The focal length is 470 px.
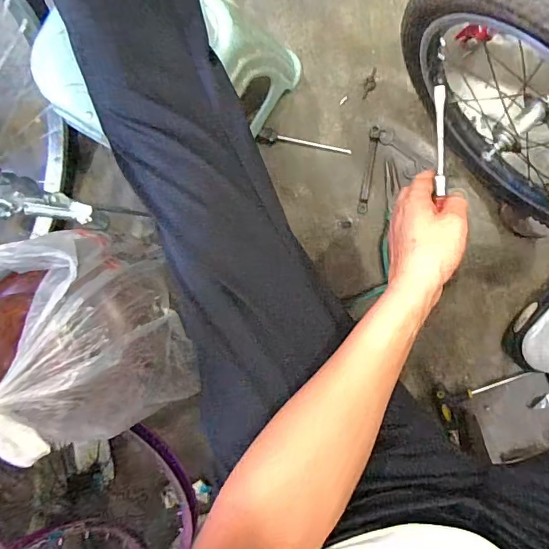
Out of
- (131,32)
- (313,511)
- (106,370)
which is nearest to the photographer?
(313,511)

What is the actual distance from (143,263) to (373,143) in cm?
39.8

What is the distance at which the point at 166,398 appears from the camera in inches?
23.44

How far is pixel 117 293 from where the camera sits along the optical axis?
0.564 meters

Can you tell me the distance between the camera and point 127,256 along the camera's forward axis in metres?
0.659

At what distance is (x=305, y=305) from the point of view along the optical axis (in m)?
0.472

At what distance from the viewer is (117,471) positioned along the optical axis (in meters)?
0.885

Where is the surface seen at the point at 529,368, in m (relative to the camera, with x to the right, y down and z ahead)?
(0.403, 0.145, 0.696)

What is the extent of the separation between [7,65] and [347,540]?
846 mm

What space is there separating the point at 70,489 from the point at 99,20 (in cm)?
72.8

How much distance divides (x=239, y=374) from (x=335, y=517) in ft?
0.466

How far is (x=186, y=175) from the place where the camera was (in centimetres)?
47.1

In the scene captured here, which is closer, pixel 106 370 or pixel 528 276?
pixel 106 370

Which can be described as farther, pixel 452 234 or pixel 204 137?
pixel 204 137

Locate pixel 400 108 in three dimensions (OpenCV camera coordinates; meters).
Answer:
(0.208, -0.273, 0.724)

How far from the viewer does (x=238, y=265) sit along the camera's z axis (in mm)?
455

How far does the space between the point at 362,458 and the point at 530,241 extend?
1.682 feet

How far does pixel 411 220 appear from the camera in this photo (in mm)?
416

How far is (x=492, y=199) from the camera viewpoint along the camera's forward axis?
0.705 meters

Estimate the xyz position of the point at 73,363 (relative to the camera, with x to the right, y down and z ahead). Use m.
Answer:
(-0.196, 0.087, 0.507)

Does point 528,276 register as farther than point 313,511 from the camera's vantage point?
Yes

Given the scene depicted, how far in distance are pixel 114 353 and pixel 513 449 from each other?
652mm

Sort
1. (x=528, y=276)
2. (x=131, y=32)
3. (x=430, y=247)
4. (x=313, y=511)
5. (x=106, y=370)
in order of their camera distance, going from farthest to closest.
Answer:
(x=528, y=276)
(x=106, y=370)
(x=131, y=32)
(x=430, y=247)
(x=313, y=511)
